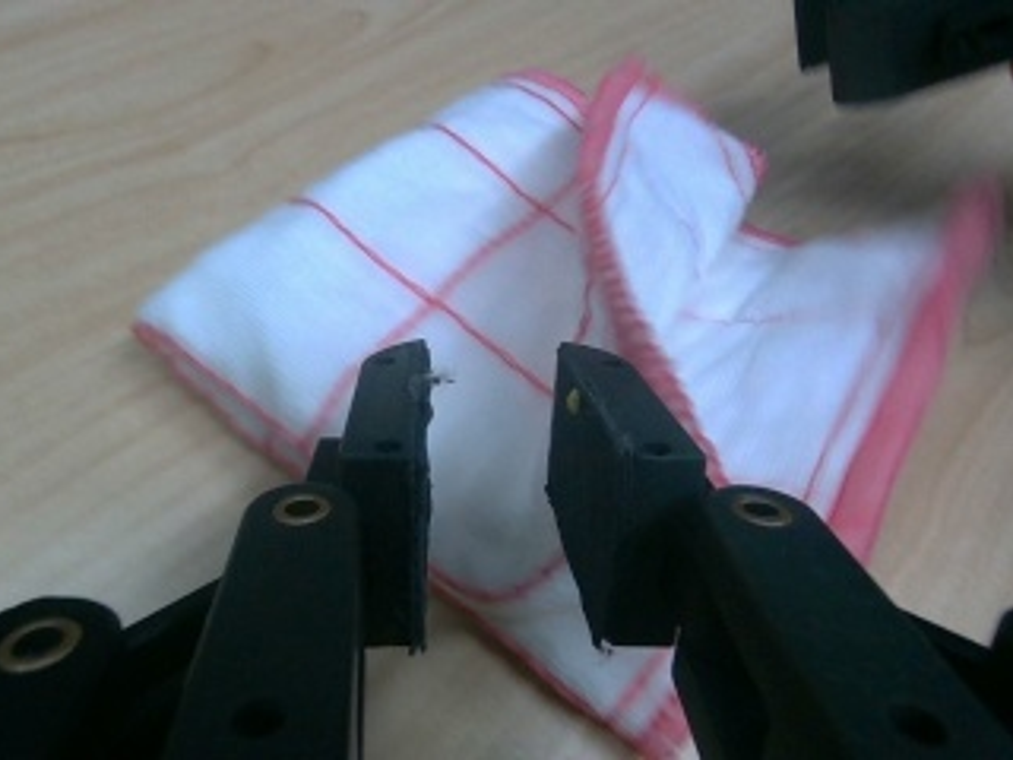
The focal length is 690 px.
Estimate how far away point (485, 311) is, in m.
0.15
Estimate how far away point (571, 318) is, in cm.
15.7
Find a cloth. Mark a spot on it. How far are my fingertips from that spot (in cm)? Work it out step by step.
Where the fingertips would meet: at (486, 426), depth ≈ 11.4 cm
Cloth: at (501, 299), depth ≈ 15.4 cm
Forward = object depth − fingertip depth = 15.4 − 11.4 = 4.0 cm
Right of the fingertips ≈ 0.7 cm
Down from the fingertips ≈ -2.6 cm
Straight-line distance = √(forward² + right² + down²) = √(4.0² + 0.7² + (-2.6)²) = 4.8 cm
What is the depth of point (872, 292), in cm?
19.0
